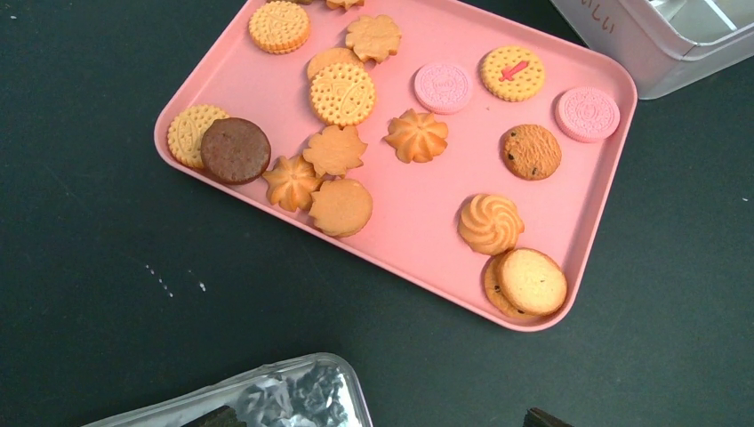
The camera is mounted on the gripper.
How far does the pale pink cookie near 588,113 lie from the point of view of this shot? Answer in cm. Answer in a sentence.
In camera coordinates, the pale pink cookie near 588,113 has a depth of 27.9 cm.
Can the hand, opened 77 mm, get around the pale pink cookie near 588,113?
yes
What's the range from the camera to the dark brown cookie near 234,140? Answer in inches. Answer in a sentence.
The dark brown cookie near 234,140 sits 10.0 in from the camera.
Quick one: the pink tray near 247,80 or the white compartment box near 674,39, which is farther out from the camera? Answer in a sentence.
Given the white compartment box near 674,39 and the pink tray near 247,80, the farther one from the lens is the pink tray.
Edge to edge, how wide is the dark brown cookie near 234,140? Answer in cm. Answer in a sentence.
Measured across, the dark brown cookie near 234,140 comes to 4.3 cm.
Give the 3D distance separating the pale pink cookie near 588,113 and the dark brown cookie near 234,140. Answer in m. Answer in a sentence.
Between the pale pink cookie near 588,113 and the dark brown cookie near 234,140, the distance is 0.249 m.
